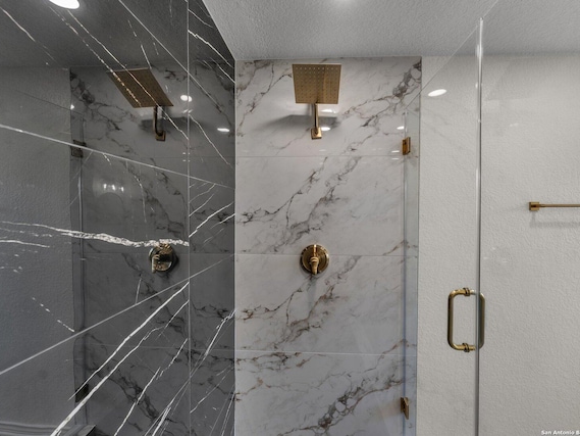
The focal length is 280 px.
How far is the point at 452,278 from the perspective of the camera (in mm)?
1045

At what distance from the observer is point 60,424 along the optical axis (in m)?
0.48

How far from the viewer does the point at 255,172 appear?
145 cm

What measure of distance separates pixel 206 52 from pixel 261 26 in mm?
282

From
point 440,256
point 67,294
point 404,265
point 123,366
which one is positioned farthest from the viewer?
point 404,265

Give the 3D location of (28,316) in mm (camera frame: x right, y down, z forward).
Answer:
(-372, 140, 417)

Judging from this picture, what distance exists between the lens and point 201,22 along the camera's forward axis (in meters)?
1.06

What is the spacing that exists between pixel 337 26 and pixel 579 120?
3.09 ft

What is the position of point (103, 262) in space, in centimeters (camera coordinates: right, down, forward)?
(-37, 9, 57)

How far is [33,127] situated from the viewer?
42 cm

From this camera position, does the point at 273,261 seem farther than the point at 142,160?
Yes

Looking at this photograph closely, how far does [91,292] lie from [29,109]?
318 mm

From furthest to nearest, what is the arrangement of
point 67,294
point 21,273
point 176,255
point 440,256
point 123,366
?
point 440,256, point 176,255, point 123,366, point 67,294, point 21,273

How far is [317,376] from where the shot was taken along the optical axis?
1426 millimetres

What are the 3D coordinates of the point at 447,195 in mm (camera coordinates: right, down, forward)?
(612, -86, 1052)

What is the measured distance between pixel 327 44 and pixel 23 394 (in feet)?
4.90

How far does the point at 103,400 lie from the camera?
0.58 m

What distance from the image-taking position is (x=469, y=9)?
107 cm

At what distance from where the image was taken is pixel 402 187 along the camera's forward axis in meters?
1.36

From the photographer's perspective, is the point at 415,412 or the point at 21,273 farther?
the point at 415,412

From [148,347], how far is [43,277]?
40cm

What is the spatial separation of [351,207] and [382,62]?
0.74 metres

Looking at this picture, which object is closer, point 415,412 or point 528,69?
point 528,69
